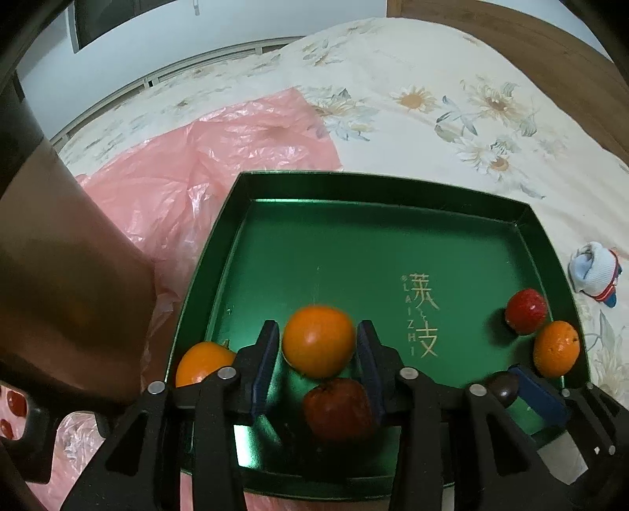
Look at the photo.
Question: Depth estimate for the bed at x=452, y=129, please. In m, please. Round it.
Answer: 0.30 meters from the camera.

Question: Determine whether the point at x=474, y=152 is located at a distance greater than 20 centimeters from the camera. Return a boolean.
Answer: True

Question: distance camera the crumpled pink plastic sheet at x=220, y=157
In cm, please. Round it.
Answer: About 23 centimeters from the camera.

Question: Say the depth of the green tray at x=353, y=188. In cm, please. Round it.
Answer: Close to 20 centimeters.

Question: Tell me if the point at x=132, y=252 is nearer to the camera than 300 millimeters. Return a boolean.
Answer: True

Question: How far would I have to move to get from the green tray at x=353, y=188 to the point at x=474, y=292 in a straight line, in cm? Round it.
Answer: Estimated: 13 centimeters.

